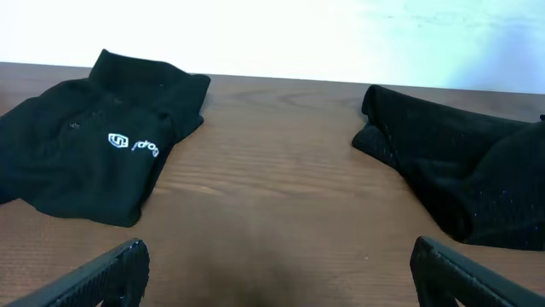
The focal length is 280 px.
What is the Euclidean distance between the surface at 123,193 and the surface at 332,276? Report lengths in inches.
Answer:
8.8
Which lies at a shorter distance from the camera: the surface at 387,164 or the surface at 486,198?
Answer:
surface at 486,198
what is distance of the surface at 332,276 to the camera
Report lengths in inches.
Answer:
10.0
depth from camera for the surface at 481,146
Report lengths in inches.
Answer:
14.5
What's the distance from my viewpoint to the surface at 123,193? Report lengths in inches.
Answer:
11.1
